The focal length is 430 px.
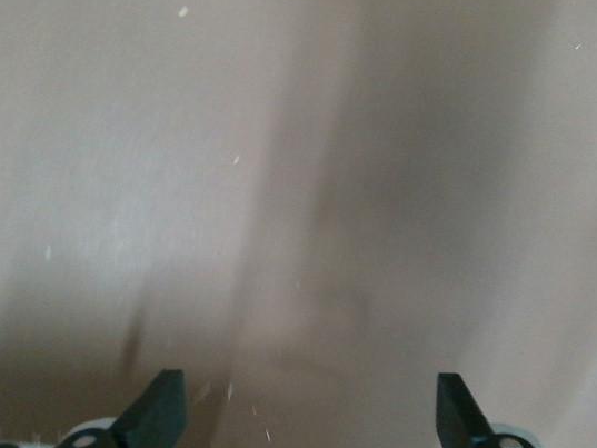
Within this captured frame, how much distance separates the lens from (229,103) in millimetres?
315

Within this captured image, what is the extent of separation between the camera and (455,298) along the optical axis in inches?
14.03

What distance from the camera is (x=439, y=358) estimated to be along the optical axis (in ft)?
1.183

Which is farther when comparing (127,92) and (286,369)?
(286,369)

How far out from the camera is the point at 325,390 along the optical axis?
0.350m

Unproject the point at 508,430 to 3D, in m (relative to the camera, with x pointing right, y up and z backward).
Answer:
(0.190, -0.187, -0.370)

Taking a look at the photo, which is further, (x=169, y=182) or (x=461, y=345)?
(x=461, y=345)

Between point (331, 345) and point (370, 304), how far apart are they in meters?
0.046

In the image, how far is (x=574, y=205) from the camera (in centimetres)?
36.1

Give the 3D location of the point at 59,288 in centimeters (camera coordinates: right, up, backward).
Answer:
(-17.0, -4.6, -31.3)

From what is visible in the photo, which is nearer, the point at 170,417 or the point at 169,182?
the point at 170,417

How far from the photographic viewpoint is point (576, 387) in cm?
38.1

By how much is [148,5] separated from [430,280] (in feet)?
0.956

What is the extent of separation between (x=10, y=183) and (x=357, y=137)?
0.245m

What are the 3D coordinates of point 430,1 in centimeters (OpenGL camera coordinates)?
(10.0, 16.8, -32.5)

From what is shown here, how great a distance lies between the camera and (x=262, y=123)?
320 mm

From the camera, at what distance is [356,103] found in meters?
0.327

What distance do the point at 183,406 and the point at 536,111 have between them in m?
0.344

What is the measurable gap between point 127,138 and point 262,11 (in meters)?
0.130

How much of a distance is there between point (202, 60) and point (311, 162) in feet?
0.342

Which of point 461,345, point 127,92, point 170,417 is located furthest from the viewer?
point 461,345

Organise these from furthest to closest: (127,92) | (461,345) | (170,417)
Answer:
(461,345) → (127,92) → (170,417)

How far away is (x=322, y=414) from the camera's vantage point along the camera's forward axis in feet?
1.154
